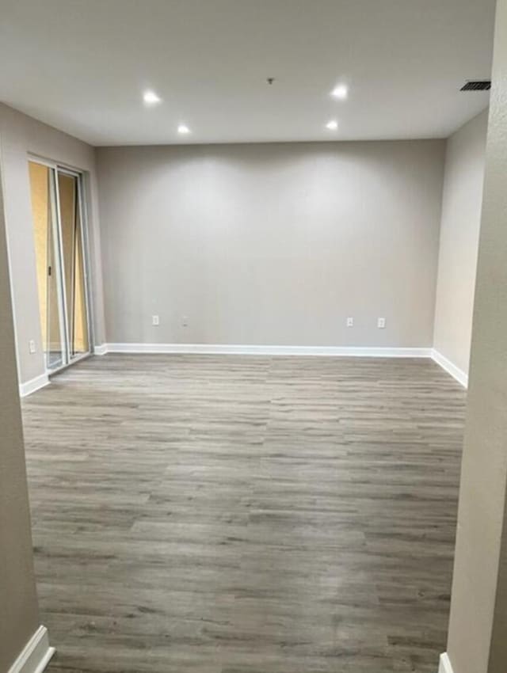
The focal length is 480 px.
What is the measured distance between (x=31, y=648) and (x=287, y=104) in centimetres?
417

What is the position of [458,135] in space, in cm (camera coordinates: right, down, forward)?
(223, -218, 521)

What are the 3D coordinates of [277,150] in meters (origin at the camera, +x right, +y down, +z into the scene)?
(0.30, -2.30, 5.91)

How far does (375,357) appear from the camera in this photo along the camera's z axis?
6.16 m

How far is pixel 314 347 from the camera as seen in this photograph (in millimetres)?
6293

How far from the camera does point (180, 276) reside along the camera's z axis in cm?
627

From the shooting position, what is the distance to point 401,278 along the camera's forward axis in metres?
6.04

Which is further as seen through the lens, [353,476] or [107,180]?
[107,180]

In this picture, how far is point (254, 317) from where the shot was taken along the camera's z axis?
629 centimetres

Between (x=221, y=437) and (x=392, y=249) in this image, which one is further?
(x=392, y=249)

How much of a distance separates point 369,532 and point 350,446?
1.08 metres

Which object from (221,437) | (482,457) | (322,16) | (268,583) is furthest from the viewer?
(221,437)

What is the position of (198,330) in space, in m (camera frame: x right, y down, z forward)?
(-0.73, -0.08, 6.39)

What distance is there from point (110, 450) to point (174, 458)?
50 cm

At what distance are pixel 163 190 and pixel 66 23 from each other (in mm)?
3447

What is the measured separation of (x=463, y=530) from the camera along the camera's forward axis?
4.66 ft

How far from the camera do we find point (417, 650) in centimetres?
170

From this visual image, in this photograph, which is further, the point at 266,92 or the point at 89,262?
the point at 89,262

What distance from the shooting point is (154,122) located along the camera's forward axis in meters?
4.82

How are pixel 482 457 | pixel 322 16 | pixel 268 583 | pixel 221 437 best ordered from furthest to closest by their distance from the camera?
pixel 221 437 > pixel 322 16 > pixel 268 583 > pixel 482 457

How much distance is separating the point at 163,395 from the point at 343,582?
2.94 metres

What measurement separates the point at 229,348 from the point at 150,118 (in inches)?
116

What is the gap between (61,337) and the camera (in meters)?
5.71
